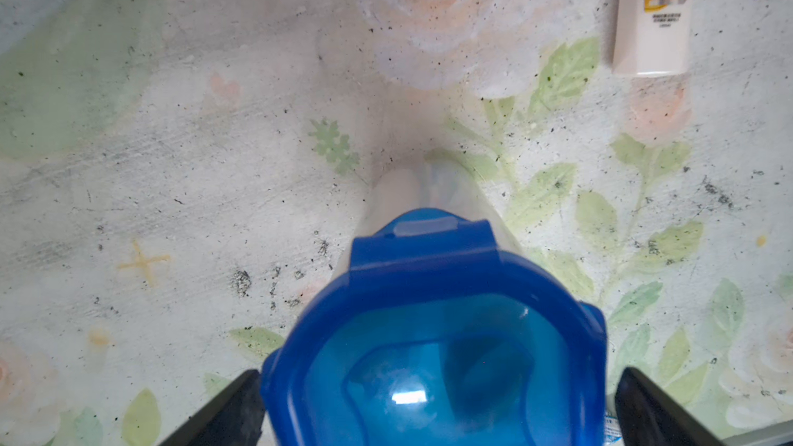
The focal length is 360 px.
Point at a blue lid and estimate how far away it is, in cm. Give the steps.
Location: (432, 379)
Endpoints: (265, 363), (604, 363)
Size in the image = 604 - 265 = 339 px
True size ~ 8.0 cm
Distance from the camera = focal length * true size / size in the image = 360 * 8.0 / 339 = 8.5 cm
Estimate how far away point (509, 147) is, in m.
0.22
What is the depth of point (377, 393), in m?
0.09
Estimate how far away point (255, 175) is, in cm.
21.4
